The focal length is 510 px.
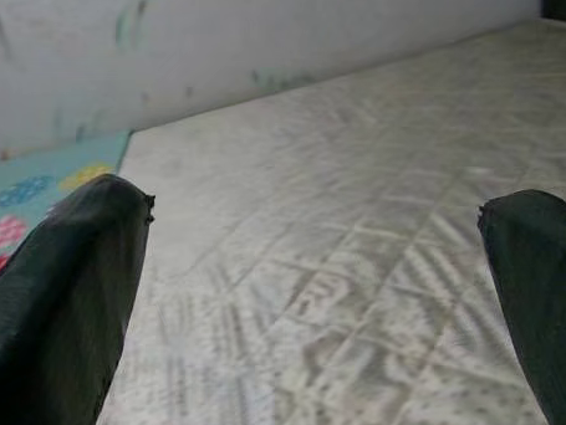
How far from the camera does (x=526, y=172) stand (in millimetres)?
770

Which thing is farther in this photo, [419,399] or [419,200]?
[419,200]

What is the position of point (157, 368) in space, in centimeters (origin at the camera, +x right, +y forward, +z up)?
(-14.6, 59.2, -18.0)

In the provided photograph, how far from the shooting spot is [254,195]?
87.9 cm

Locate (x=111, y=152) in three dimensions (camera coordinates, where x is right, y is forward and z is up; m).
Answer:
(-0.406, 1.178, 0.142)

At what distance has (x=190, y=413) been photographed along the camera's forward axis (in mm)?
531

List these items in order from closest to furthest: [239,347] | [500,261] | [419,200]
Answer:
1. [500,261]
2. [239,347]
3. [419,200]

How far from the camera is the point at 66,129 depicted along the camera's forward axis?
1.275m

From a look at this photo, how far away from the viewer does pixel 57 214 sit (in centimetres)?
8.0

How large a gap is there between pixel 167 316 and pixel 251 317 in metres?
0.118

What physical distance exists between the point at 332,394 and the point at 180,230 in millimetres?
417

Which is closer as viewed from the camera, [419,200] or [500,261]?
[500,261]

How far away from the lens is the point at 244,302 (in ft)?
2.145

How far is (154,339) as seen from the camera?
63.2cm

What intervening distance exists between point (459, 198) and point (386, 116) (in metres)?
0.350

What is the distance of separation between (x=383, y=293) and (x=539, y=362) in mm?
536

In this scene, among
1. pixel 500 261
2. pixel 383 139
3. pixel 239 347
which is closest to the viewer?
pixel 500 261

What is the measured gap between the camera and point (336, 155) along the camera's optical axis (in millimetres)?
940

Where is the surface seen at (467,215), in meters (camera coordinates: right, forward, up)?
(0.255, 0.708, -0.004)

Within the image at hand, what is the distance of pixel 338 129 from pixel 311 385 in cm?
62.0

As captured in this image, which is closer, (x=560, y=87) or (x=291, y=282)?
(x=291, y=282)

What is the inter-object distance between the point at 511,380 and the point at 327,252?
0.286m

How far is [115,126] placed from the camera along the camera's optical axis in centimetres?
129.6
